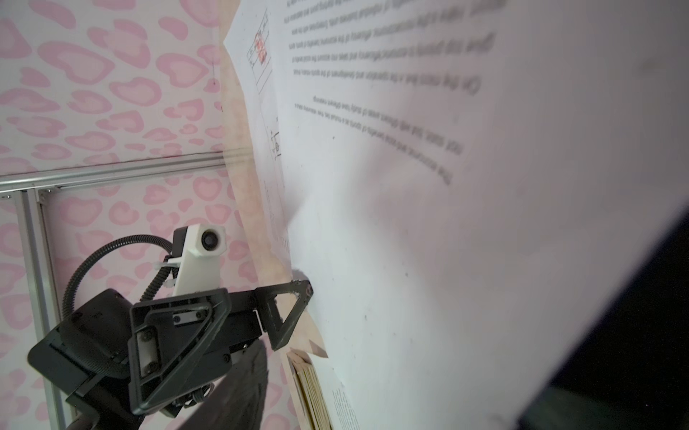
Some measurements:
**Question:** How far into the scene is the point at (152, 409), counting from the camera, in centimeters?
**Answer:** ~15 cm

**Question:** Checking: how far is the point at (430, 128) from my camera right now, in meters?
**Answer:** ~0.08 m

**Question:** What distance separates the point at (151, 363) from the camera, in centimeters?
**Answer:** ~16 cm

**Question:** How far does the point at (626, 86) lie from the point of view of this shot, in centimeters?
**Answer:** ~4 cm

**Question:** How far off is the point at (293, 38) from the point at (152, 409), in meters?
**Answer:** ~0.24 m

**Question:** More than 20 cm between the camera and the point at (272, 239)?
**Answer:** yes

